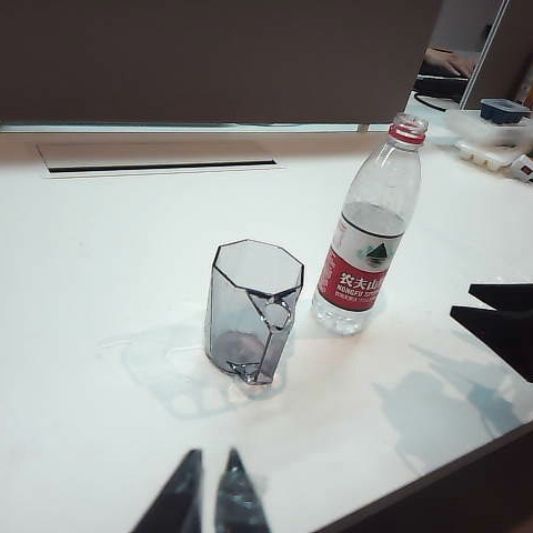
What forward distance along the tool axis separates the fingertips from the bottle near 379,205? roughly 0.367 meters
how much do we shift the wrist sideways to center the fingers on the bottle near 379,205 0.111 meters to the right
